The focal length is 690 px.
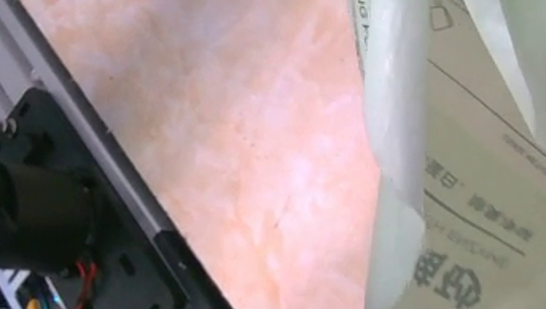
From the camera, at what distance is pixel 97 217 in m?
0.44

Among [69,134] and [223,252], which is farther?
[69,134]

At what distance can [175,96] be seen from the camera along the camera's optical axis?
0.44 m

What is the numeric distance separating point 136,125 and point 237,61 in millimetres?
83

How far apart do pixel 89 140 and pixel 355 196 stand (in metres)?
0.20

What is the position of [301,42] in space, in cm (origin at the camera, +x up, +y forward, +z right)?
(6.0, 38.8, 1.7)

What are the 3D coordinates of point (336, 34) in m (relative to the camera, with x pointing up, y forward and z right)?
(0.063, 0.375, 0.035)

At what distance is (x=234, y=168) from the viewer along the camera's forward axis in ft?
1.31

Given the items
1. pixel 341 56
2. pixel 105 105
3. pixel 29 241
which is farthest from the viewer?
pixel 105 105

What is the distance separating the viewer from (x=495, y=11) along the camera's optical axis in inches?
3.98

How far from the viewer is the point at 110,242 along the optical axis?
0.43 meters

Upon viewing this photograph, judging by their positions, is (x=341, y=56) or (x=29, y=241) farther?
(x=29, y=241)

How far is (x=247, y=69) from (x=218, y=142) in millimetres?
45

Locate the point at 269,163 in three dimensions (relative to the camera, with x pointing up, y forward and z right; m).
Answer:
(-0.005, 0.387, 0.000)

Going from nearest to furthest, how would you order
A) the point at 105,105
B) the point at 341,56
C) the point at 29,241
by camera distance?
the point at 341,56, the point at 29,241, the point at 105,105

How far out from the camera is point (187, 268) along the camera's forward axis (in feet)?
1.33

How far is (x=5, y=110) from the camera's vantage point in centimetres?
53.0

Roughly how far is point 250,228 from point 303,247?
37 mm

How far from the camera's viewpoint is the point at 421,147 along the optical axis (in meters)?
0.11

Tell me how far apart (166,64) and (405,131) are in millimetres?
349

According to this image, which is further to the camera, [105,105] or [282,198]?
[105,105]

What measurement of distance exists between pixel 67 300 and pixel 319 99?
8.01 inches

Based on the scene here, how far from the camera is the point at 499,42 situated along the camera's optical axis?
102 millimetres
